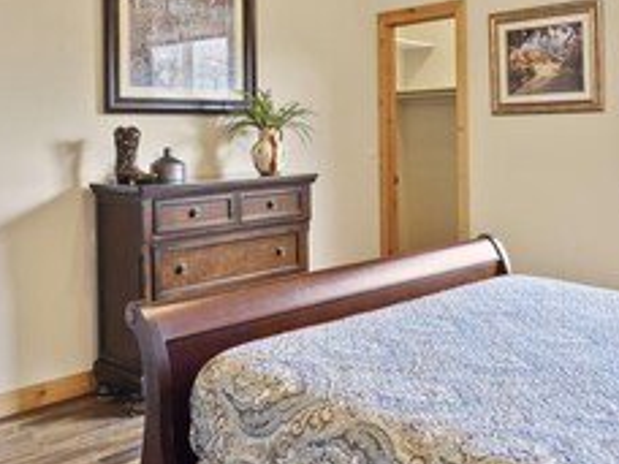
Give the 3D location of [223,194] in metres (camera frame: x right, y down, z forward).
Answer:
(-0.42, -0.21, 3.76)

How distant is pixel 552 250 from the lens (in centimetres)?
428

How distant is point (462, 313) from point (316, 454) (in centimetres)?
86

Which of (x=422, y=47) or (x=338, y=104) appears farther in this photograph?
(x=422, y=47)

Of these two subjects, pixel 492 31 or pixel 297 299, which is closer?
pixel 297 299

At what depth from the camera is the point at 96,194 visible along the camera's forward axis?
148 inches

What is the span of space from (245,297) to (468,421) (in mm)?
784

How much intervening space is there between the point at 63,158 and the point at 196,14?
110cm

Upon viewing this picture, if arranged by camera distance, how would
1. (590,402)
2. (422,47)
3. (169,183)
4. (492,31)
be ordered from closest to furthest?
(590,402), (169,183), (492,31), (422,47)

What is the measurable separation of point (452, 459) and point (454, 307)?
100 centimetres

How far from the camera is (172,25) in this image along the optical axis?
157 inches

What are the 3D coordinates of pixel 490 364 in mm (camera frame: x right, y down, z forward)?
(440, 309, 1814)

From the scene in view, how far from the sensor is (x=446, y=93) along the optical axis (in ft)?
18.4

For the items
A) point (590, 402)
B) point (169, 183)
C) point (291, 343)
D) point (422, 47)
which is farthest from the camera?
point (422, 47)

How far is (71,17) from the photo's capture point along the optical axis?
143 inches

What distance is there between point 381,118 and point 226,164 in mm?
1343

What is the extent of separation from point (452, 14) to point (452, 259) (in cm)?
249

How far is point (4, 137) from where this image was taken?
3474 millimetres

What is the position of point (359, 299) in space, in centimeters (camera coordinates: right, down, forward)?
(16, 20, 235)

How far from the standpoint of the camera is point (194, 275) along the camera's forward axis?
12.1 ft

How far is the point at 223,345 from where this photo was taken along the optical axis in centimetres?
196

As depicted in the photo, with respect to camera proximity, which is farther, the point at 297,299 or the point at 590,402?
the point at 297,299

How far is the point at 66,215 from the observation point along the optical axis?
3.73 m
